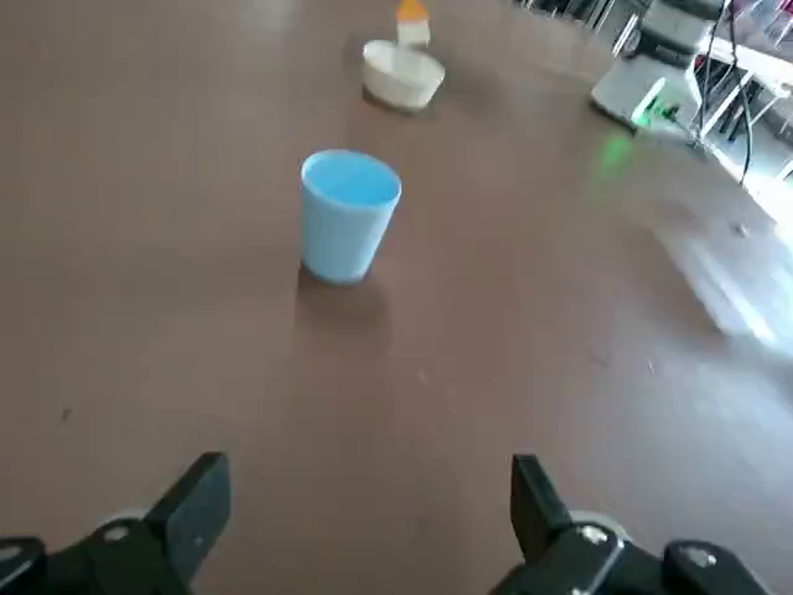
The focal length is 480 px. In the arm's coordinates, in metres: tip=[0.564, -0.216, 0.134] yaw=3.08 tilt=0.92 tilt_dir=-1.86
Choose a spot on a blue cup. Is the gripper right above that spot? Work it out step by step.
Blue cup: at (351, 189)
Going straight down, the gripper lands at: (313, 571)
Gap right in the picture ≈ -0.011 m (measured in the arm's xy plane; from this camera angle, the point appears right of the landing spot)
Gap up in the picture ≈ 0.273 m
Picture right, in the arm's axes = (cos(yaw), sin(yaw)) = (cos(3.08), sin(3.08)) = (-0.998, 0.062)
Picture up, in the arm's axes = (-sin(yaw), cos(yaw)) = (-0.062, -0.998)
Move = gap right · picture right + gap up · picture up = -0.011 · (-0.998, 0.062) + 0.273 · (-0.062, -0.998) = (-0.006, -0.273) m
Target = tip + move = (0.564, -0.216) + (-0.006, -0.273) = (0.558, -0.489) m
Length of the move = √((-0.006)² + (-0.273)²) = 0.273 m
Lined up (within 0.02 m)? 0.273 ≥ 0.02, so no
